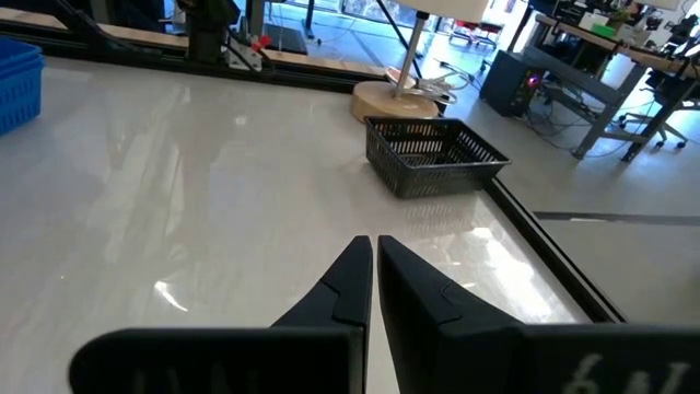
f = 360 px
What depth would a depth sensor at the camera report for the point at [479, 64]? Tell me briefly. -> Its depth is about 418 cm.
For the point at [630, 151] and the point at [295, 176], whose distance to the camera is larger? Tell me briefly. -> The point at [630, 151], by depth.
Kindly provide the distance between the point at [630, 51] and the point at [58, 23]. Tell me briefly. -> The distance is about 327 cm.
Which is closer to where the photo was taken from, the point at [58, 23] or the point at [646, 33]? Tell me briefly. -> The point at [58, 23], by the look of it.
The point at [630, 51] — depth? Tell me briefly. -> That's 254 cm.
